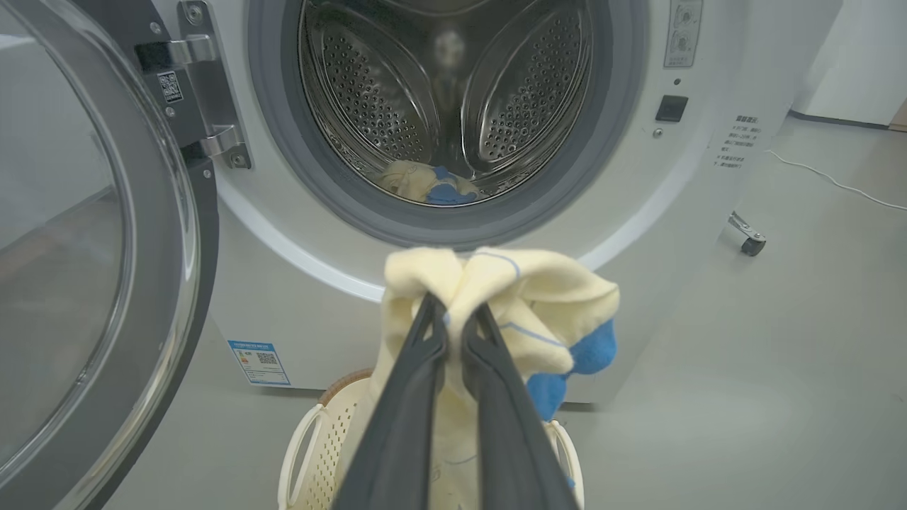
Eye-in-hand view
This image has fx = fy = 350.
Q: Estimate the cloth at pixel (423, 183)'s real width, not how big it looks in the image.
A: about 4.0 cm
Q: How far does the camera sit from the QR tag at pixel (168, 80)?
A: about 24.6 cm
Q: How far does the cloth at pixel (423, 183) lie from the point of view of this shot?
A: about 40.2 cm
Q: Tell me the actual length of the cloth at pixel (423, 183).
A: about 11.4 cm
